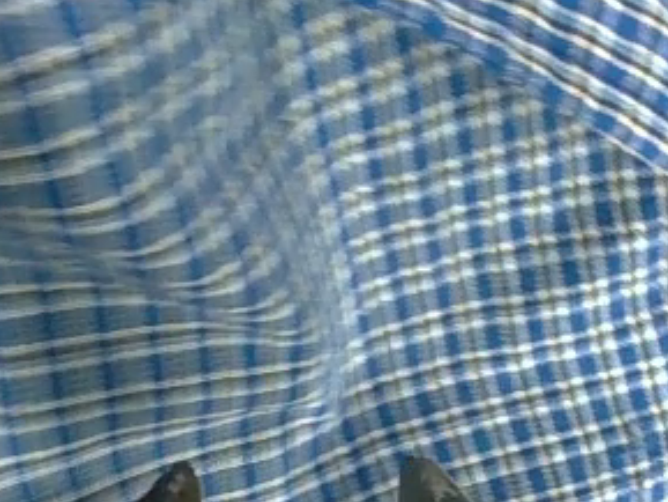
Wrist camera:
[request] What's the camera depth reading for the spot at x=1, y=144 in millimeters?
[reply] 133
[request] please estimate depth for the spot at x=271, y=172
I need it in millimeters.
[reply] 151
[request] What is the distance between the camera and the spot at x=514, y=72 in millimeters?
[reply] 164
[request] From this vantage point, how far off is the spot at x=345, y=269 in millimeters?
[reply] 164
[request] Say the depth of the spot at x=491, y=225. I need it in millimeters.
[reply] 174
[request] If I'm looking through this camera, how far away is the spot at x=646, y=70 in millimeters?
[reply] 173
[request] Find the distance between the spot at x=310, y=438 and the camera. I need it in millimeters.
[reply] 174
